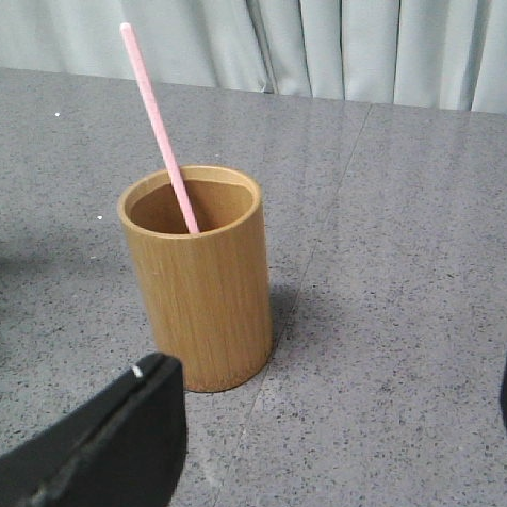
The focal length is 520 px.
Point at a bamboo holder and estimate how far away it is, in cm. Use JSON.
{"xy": [203, 282], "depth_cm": 30.0}
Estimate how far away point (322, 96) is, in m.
0.768
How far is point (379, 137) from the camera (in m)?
0.667
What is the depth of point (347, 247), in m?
0.486
